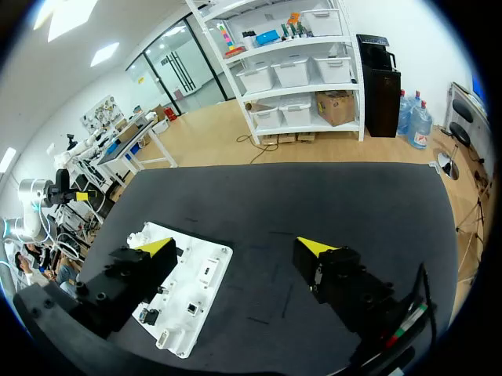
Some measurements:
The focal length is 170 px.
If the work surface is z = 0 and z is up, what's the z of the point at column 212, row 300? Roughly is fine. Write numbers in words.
zero centimetres
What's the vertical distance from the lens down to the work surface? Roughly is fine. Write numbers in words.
twenty-seven centimetres
